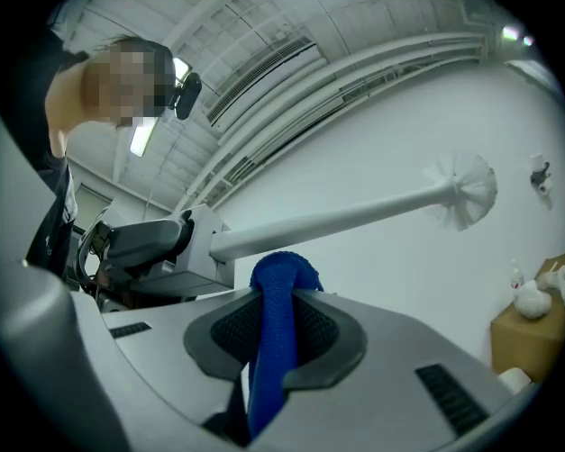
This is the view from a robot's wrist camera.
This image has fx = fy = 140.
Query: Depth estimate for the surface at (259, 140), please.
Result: Around 1.25 m.
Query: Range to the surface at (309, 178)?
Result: 1.10 m, roughly.
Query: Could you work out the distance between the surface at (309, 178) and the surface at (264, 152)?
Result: Estimated: 0.74 m.
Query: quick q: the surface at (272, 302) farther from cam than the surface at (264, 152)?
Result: no
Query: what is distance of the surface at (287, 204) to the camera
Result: Roughly 1.15 m from the viewpoint.
